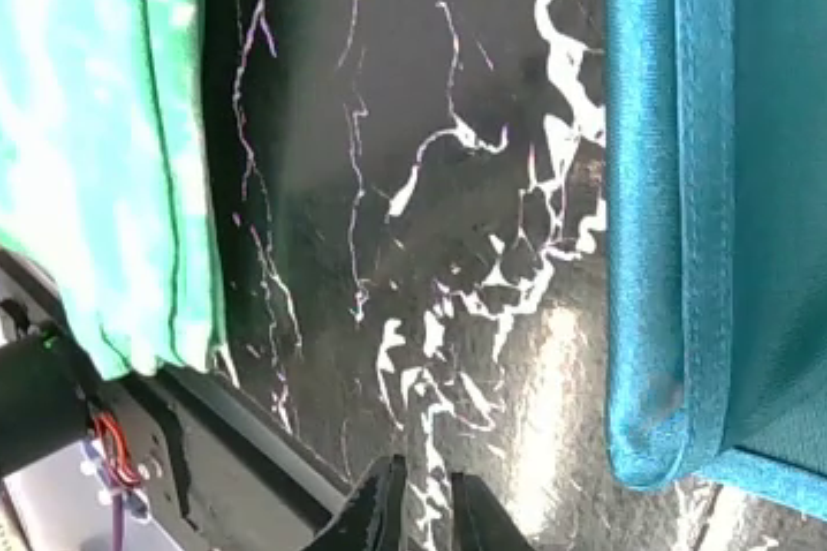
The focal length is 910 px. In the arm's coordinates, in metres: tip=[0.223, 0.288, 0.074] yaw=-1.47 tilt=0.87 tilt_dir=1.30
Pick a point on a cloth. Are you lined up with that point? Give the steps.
Cloth: at (19, 21)
Going straight down, the gripper lands at: (604, 380)
Gap right in the picture ~ -0.237 m
Gap up in the picture ~ 0.032 m
Picture right, in the arm's axes = (cos(yaw), sin(yaw)) = (cos(-1.47), sin(-1.47)) = (0.101, -0.995)
Picture up, in the arm's axes = (-sin(yaw), cos(yaw)) = (0.995, 0.101)
Move = gap right * picture right + gap up * picture up = -0.237 * (0.101, -0.995) + 0.032 * (0.995, 0.101) = (0.008, 0.239) m
Target = tip + move = (0.223, 0.288) + (0.008, 0.239) = (0.231, 0.527) m
Length of the move = sqrt(0.008**2 + 0.239**2) = 0.239 m
Lined up (within 0.02 m)? 0.239 >= 0.02, so no
